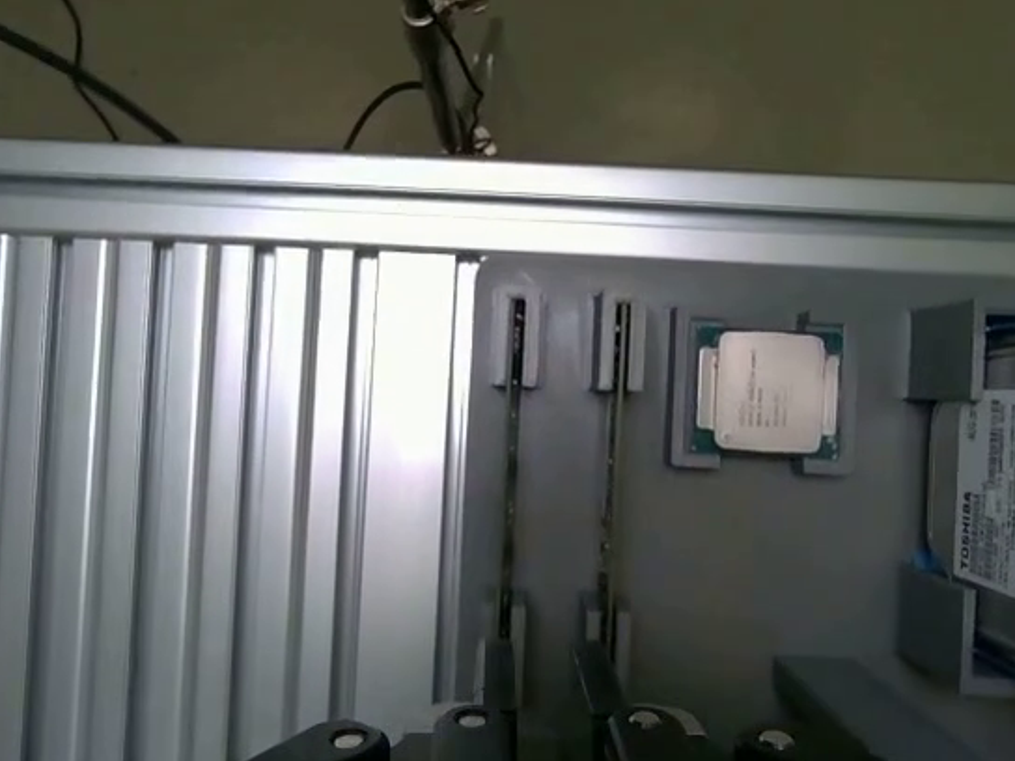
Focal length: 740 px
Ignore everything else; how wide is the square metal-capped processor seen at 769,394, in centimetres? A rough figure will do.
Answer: 4cm
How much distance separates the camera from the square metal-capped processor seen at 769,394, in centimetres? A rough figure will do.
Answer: 25cm
